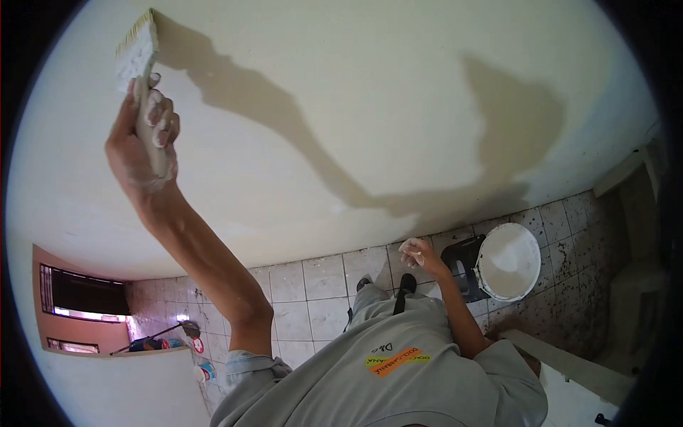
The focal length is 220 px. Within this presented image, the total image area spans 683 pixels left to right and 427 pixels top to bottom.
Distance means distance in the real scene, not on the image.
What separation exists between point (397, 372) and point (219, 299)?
23.3cm

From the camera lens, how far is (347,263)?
1465 millimetres

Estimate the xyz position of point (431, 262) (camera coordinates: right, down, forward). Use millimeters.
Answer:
(197, 90, 447)

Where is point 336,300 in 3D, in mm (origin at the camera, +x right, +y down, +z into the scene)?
(-35, 534, 1416)

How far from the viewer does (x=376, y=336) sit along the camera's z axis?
33.1 centimetres

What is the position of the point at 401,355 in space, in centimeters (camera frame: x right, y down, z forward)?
(8.4, 18.6, 25.4)

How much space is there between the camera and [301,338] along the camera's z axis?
1.43 meters

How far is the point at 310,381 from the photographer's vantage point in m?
0.22

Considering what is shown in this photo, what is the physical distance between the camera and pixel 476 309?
1132mm

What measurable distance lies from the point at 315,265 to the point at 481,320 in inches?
48.23

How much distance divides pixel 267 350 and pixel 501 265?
94.4 centimetres

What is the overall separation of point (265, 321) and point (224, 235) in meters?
0.44

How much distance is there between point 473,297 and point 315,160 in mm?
934

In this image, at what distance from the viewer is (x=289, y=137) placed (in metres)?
0.32

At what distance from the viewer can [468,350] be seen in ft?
1.04

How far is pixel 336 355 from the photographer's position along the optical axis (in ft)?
0.94

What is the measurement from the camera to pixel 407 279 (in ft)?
4.22
